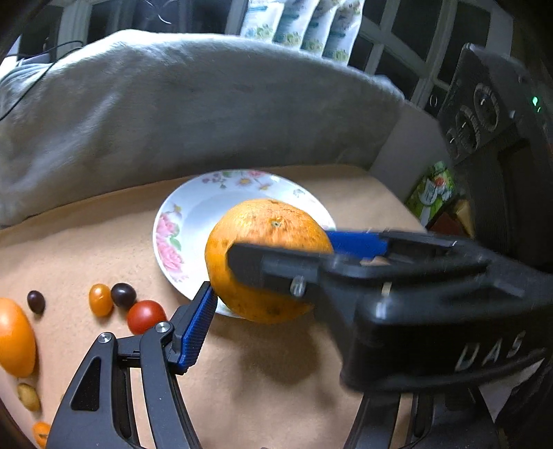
How far is the surface at (171, 256) from where the picture was taken, in m? Return JSON. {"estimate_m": 0.161}
How far is the surface at (287, 291) from where the picture was taken, in m? Return JSON. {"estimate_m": 0.064}
Compute the norm of the vector from the surface at (287, 291) to the surface at (171, 256). (Unit: m) Return JSON. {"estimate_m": 0.131}
